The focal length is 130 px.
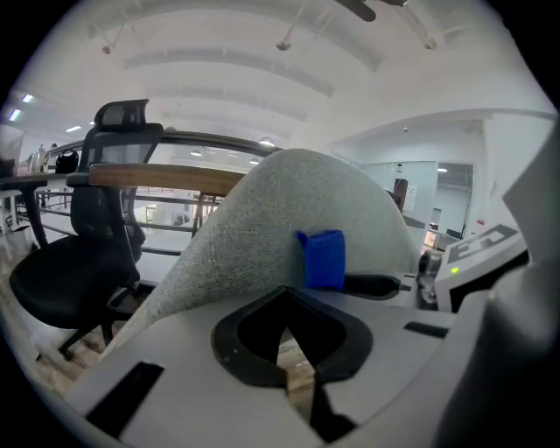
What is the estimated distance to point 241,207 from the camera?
10.4 cm

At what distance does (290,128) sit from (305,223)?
5337 millimetres

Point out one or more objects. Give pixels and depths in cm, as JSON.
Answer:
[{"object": "cloth", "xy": [323, 260], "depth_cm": 13.3}]

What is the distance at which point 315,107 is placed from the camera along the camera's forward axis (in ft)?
10.10

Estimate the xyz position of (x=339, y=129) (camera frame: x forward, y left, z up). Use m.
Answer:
(2.349, -1.217, 2.009)

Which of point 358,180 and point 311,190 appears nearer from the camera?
point 311,190

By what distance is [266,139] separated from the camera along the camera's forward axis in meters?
3.42

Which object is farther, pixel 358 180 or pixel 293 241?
pixel 358 180

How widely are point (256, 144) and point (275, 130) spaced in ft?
15.59

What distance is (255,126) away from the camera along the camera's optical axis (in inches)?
164.19

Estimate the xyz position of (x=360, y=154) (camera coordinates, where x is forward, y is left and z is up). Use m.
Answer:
(3.472, -2.409, 2.118)

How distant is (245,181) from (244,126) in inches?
218.33

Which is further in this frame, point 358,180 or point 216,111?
point 216,111

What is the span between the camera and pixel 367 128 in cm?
171.9

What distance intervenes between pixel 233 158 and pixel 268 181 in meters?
6.43

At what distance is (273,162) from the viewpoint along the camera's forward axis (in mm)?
120

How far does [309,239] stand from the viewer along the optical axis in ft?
0.42

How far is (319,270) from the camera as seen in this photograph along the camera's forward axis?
0.13 m
